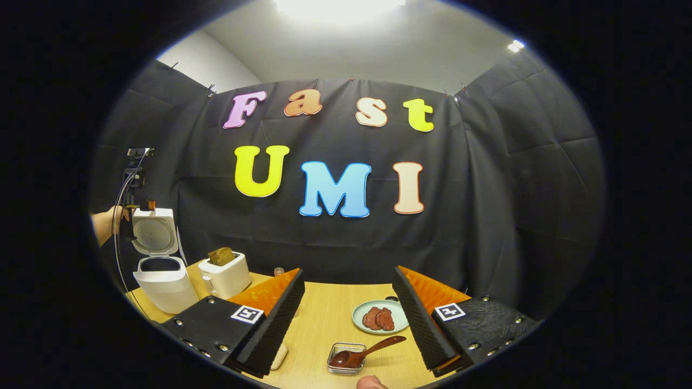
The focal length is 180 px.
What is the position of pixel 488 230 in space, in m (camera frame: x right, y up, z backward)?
(0.644, -0.173, -0.586)

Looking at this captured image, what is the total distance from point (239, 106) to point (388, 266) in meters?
1.430

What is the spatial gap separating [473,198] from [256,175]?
3.782 ft

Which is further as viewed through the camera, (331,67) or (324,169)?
(331,67)

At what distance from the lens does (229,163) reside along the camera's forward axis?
827 millimetres

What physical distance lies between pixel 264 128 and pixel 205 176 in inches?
20.18

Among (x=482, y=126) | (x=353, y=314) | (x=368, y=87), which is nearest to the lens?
(x=353, y=314)

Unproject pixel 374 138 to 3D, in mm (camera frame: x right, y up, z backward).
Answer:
(139, 352, -870)

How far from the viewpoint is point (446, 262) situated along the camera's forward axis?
75.0cm

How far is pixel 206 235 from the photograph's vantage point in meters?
0.804

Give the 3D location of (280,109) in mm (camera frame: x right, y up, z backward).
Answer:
(-411, 603, -870)

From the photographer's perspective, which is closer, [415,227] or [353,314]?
[353,314]

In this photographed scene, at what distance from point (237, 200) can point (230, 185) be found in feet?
0.368

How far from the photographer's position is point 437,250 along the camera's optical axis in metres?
0.791

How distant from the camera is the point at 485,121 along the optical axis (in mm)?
656

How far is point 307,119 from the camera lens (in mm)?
873

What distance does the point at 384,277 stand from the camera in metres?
0.802

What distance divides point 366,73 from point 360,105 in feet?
5.209

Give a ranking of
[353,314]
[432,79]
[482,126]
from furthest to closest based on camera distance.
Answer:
[432,79], [482,126], [353,314]

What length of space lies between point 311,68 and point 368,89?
166.0cm

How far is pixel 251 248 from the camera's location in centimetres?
81.6

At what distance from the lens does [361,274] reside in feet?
2.645

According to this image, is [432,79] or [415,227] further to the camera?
[432,79]
